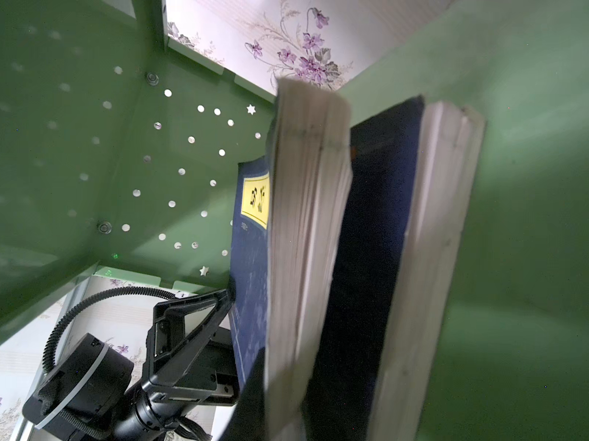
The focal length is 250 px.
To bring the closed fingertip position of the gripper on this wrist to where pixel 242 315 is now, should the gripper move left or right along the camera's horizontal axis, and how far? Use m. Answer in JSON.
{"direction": "left", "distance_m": 0.032}

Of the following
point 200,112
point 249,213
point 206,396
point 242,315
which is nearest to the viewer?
point 242,315

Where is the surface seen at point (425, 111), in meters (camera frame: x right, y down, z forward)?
(0.039, -0.031, 0.076)

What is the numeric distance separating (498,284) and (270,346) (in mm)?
69

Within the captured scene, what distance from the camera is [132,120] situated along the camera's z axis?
0.228m

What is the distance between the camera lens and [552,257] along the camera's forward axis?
6.7cm

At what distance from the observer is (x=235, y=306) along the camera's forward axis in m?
0.206

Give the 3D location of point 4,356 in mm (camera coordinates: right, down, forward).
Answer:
(-638, 279, 508)

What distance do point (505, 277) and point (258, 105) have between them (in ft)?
0.844

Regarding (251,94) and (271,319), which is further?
(251,94)

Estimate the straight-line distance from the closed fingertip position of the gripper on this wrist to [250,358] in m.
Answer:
0.055

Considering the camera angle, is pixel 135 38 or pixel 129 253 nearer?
pixel 135 38

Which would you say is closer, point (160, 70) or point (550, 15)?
point (550, 15)

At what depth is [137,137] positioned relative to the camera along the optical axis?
23.5 centimetres

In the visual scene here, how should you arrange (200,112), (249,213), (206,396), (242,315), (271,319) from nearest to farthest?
(271,319), (242,315), (249,213), (206,396), (200,112)

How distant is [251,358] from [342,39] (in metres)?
0.332

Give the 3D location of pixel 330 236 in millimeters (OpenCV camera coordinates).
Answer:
(10, 4, 72)

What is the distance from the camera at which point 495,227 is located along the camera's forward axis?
0.257ft

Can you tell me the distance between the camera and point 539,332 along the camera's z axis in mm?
67

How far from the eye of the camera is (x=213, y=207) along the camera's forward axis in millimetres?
267

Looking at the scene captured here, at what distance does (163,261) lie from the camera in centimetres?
24.7

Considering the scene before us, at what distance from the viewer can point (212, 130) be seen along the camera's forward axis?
0.851ft

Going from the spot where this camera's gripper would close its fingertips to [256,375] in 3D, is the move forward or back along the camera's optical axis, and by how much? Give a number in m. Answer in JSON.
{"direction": "back", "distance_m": 0.019}

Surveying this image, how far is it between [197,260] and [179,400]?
0.118 metres

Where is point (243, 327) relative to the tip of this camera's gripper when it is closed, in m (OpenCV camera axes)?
(-0.029, 0.020, 0.076)

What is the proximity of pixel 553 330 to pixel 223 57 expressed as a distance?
1.413ft
